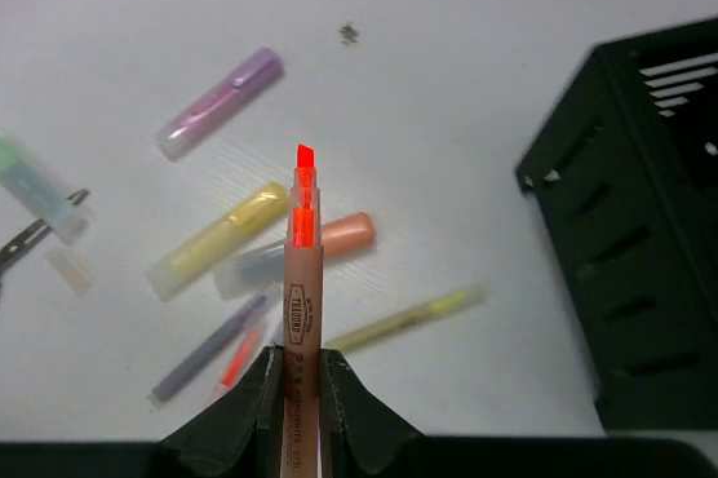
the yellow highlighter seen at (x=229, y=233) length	0.12 m
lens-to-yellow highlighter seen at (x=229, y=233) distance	0.36 m
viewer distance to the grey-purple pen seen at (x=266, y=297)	0.36 m
